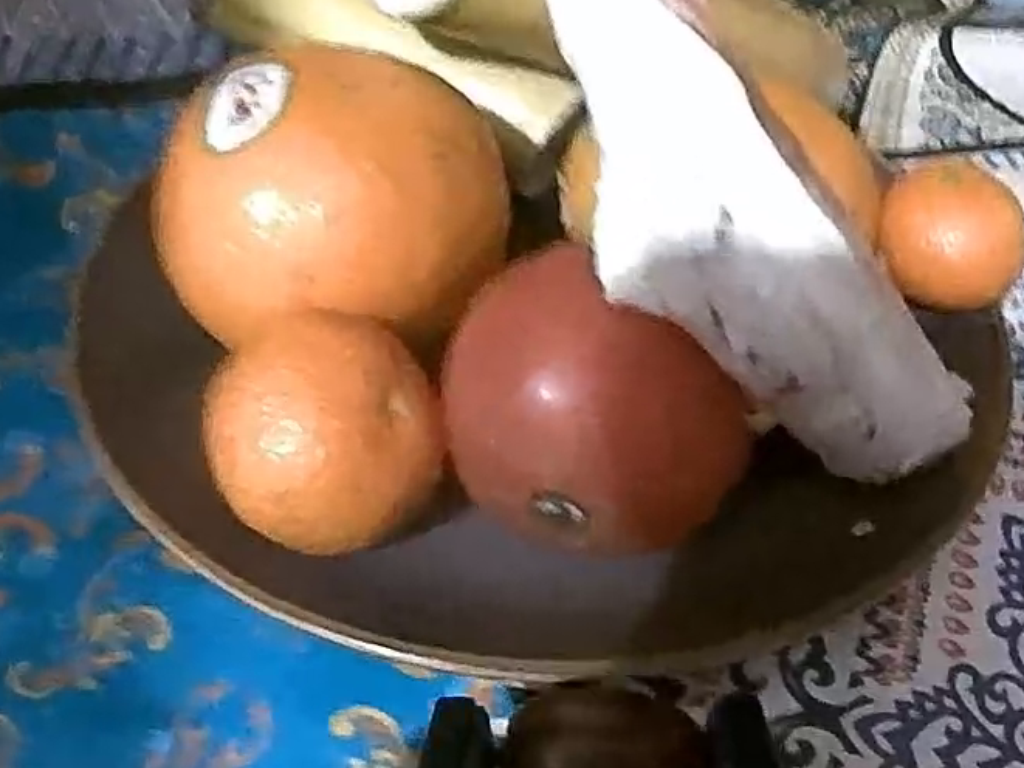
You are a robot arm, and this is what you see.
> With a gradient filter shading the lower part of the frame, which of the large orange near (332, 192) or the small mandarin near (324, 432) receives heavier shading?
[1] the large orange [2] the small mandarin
[2] the small mandarin
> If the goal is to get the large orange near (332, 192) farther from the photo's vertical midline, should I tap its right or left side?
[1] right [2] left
[1] right
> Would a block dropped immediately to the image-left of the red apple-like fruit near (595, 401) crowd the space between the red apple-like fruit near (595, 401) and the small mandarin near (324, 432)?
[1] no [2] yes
[2] yes
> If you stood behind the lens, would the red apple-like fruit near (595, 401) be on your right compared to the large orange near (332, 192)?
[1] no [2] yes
[2] yes
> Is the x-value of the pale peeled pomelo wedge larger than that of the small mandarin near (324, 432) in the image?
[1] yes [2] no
[1] yes
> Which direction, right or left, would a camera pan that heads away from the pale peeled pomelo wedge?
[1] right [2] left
[2] left
